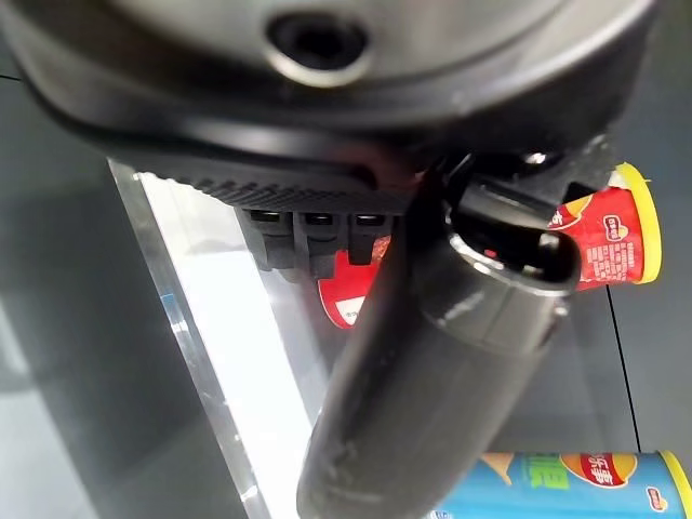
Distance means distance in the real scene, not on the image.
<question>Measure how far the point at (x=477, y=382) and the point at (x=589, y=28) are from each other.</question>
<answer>~0.065 meters</answer>
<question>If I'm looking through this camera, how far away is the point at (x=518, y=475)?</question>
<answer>~0.231 meters</answer>
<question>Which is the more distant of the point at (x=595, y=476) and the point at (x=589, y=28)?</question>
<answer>The point at (x=595, y=476)</answer>
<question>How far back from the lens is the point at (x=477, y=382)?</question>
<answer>~0.074 meters</answer>
